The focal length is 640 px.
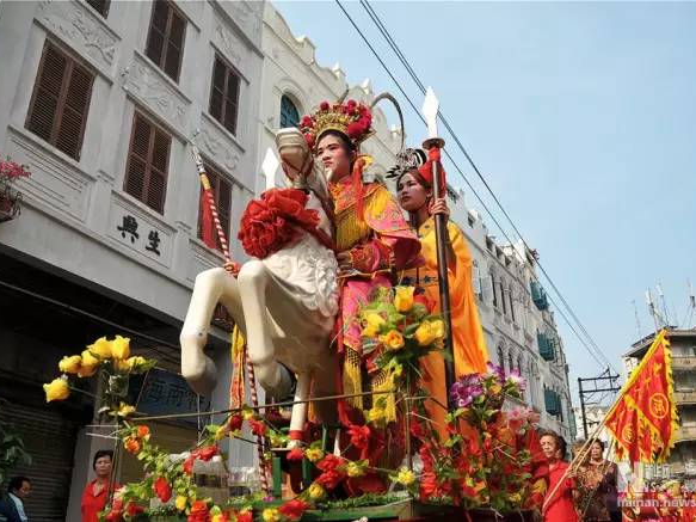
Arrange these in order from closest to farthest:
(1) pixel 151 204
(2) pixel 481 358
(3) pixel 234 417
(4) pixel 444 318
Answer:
(3) pixel 234 417 < (4) pixel 444 318 < (2) pixel 481 358 < (1) pixel 151 204

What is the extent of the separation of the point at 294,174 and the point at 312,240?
46cm

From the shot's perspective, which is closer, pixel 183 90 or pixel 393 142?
pixel 183 90

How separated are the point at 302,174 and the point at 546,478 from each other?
2841 millimetres

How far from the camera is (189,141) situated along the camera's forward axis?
11253 millimetres

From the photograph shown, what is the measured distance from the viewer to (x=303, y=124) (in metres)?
4.64

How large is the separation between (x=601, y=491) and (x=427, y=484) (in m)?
3.80

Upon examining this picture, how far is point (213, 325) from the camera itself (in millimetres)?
10698

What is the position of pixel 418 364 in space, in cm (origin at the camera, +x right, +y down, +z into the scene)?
(31, 46, 281)

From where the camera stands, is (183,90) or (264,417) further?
(183,90)

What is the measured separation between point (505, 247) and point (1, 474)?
26858 mm

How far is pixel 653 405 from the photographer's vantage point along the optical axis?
5.34 m

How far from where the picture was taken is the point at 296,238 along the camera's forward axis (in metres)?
3.61

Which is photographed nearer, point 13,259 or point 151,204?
point 13,259

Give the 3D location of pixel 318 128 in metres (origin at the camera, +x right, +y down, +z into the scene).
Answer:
(-0.21, -0.94, 4.50)

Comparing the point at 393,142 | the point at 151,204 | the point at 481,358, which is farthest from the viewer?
the point at 393,142

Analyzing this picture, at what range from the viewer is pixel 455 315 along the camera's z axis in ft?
14.7

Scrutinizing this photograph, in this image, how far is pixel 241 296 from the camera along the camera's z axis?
306cm

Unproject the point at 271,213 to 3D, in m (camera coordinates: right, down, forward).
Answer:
(-0.42, -0.26, 3.51)

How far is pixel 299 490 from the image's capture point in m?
3.36

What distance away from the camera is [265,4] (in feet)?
49.2

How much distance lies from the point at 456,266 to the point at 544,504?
6.26 feet

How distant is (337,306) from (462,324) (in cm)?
122
